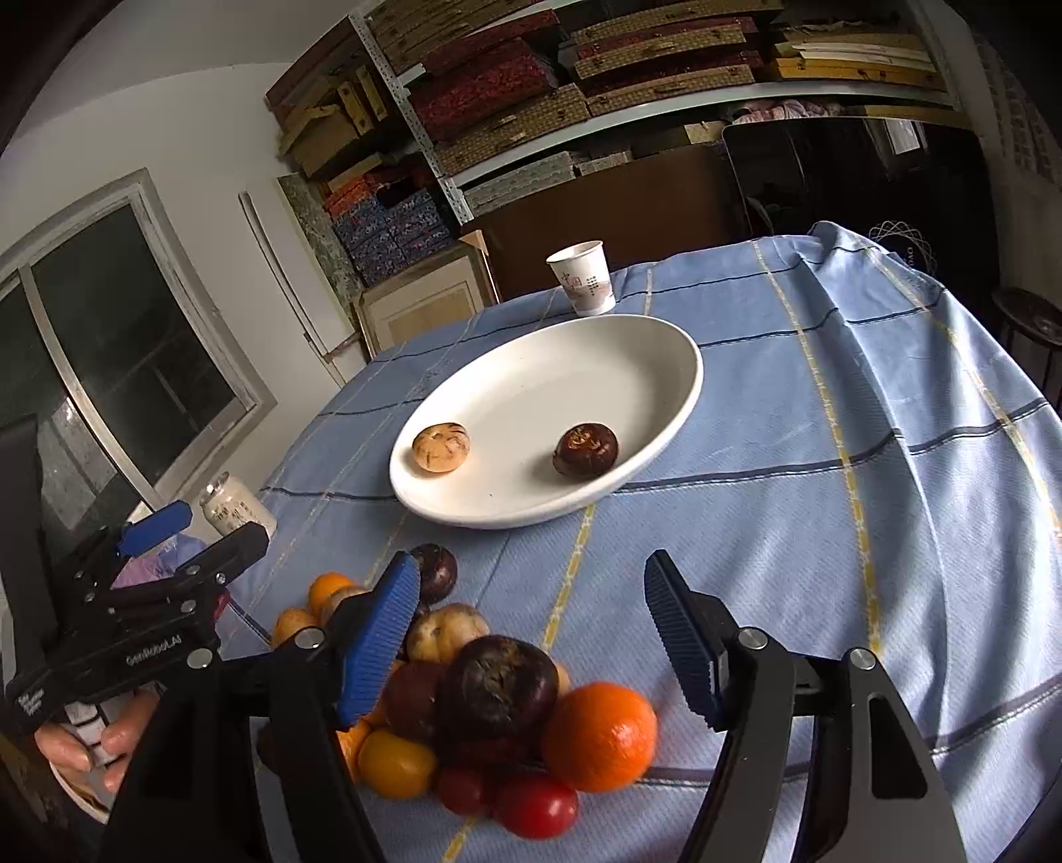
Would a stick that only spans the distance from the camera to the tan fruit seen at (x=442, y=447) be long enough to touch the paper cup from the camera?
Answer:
no
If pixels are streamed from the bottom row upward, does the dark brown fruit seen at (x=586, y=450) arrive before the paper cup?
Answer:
yes
